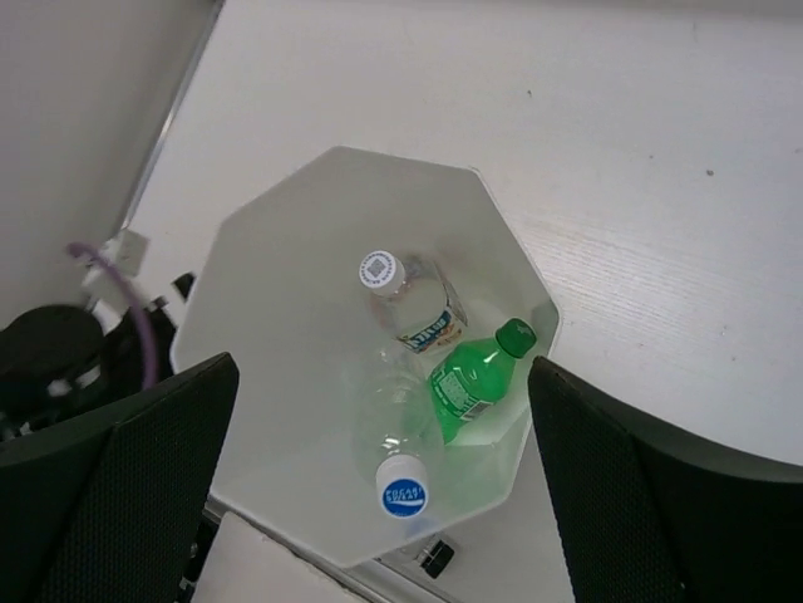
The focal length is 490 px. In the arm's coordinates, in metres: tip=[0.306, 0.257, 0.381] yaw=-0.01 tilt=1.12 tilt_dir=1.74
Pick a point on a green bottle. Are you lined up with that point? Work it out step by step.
Green bottle: at (469, 382)
Going straight down, the gripper lands at: (523, 394)
Gap right in the picture: about -0.033 m
Gap up in the picture: about 0.008 m
Picture right, in the arm's axes = (cos(yaw), sin(yaw)) = (cos(-0.01), sin(-0.01)) = (1.000, -0.010)
Picture up, in the arm's axes = (-sin(yaw), cos(yaw)) = (0.010, 1.000)
Move = gap right * picture right + gap up * picture up = -0.033 * (1.000, -0.010) + 0.008 * (0.010, 1.000) = (-0.033, 0.008) m
Goal = tip + move = (0.306, 0.257) + (-0.033, 0.008) = (0.273, 0.265) m
Distance to move = sqrt((-0.033)^2 + 0.008^2) = 0.034 m
Lined up (within 0.02 m)? 0.034 >= 0.02, so no
